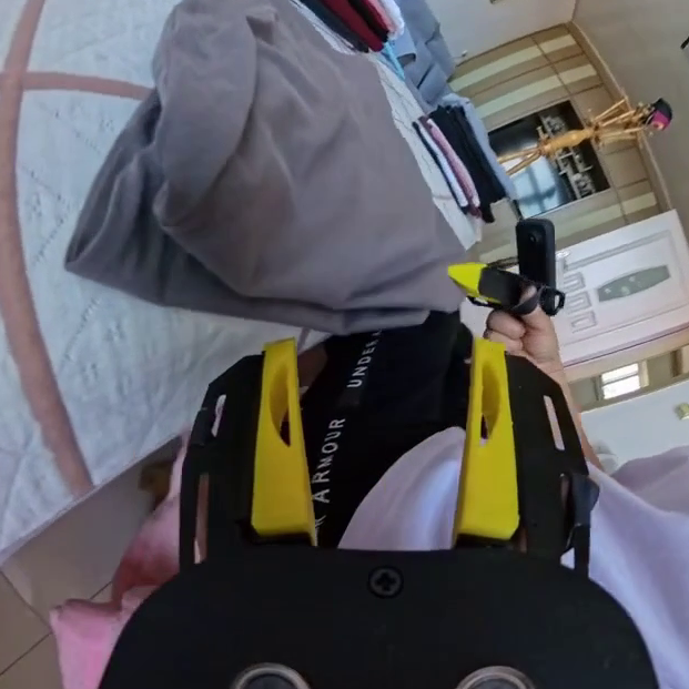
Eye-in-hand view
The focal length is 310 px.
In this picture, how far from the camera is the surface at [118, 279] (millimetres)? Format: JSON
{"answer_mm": 107}
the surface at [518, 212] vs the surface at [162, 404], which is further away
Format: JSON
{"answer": "surface at [518, 212]"}
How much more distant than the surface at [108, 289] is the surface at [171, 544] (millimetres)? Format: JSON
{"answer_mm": 161}
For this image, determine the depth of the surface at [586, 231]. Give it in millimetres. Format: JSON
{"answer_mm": 3051}
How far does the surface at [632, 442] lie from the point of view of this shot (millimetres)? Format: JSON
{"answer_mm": 1017}
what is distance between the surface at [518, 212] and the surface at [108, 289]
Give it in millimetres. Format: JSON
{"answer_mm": 4551}
